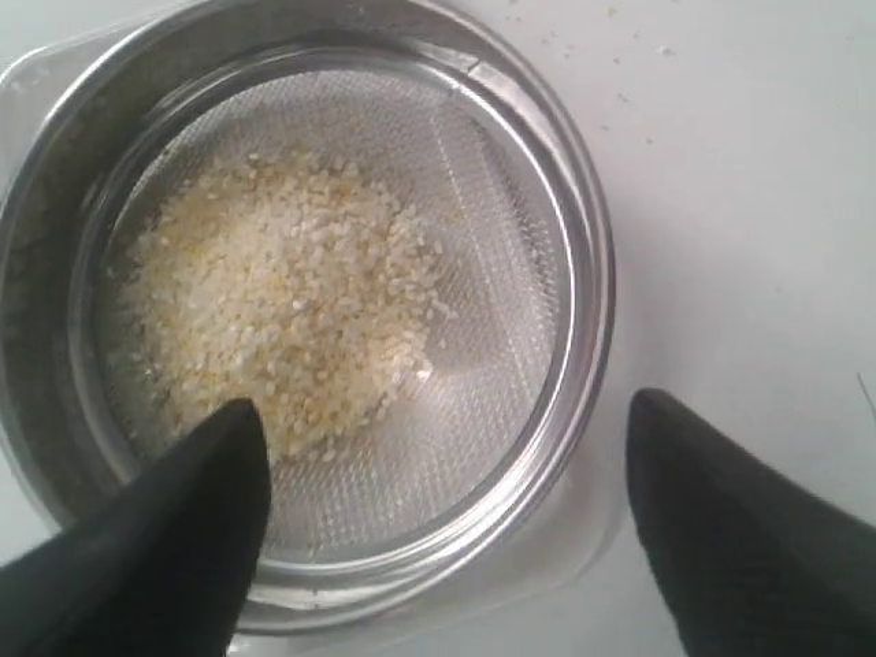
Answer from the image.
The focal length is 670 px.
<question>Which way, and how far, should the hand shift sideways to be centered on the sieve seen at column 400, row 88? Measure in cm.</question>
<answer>1.2 centimeters to the left.</answer>
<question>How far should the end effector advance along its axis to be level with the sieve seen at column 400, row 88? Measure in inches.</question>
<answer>Roughly 7.4 inches.</answer>
